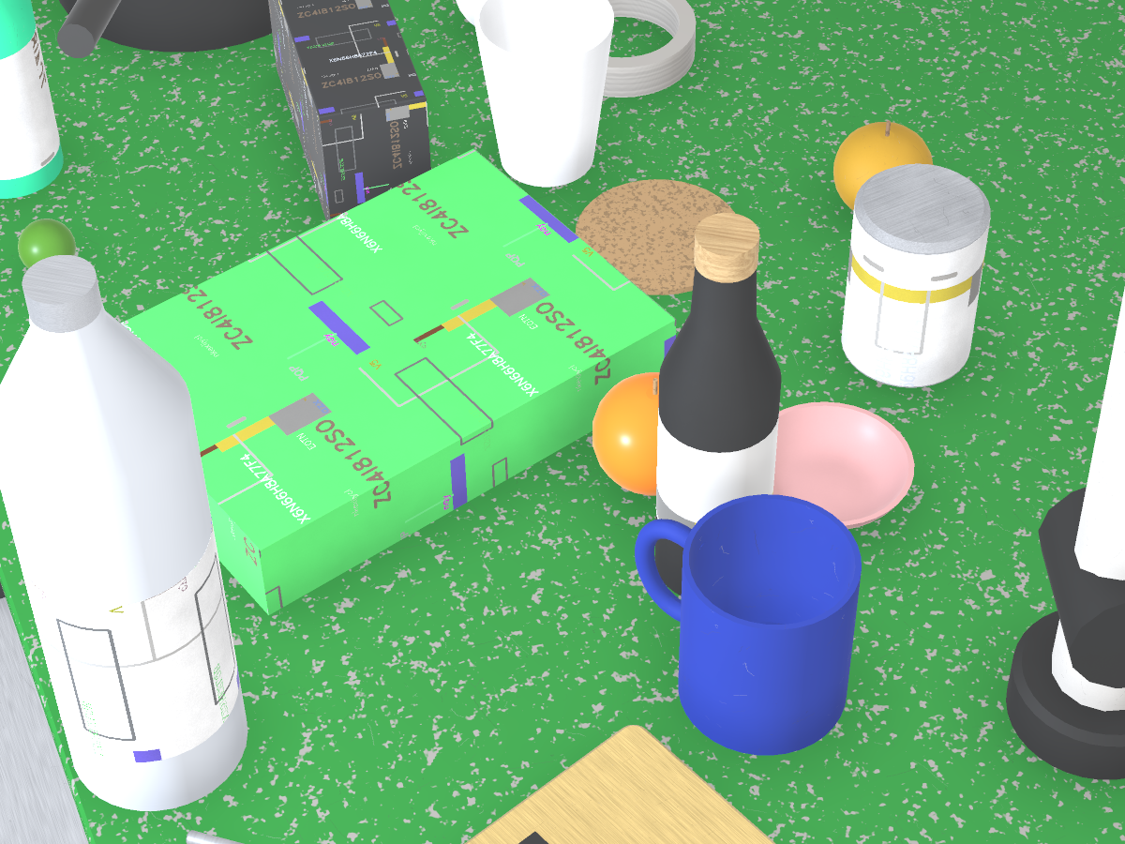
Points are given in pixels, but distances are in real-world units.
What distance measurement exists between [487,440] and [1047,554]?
1.023 ft

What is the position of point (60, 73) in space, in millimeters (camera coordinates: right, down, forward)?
(-330, -229, 1587)

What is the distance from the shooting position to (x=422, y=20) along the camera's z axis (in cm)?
162.3

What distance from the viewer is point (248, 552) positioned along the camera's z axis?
124.1cm

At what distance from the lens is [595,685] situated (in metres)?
1.230

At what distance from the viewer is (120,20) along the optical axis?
5.220 ft

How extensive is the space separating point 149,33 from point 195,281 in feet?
0.763

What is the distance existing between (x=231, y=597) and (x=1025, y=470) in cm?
43.8

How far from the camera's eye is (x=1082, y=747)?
116.6 centimetres

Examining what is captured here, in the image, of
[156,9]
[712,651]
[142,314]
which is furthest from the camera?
[156,9]

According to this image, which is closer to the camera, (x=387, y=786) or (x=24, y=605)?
(x=387, y=786)

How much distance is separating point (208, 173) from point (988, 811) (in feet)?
2.124

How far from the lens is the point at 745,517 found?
3.912 feet

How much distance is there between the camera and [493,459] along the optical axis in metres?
1.310

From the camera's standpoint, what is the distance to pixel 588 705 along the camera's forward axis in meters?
1.221

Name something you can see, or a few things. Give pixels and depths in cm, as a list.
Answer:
- ball (45, 241): 142.6 cm
- coaster (650, 231): 146.5 cm

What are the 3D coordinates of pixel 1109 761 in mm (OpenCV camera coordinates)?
(265, 164, 1169)

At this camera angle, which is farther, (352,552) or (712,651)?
(352,552)
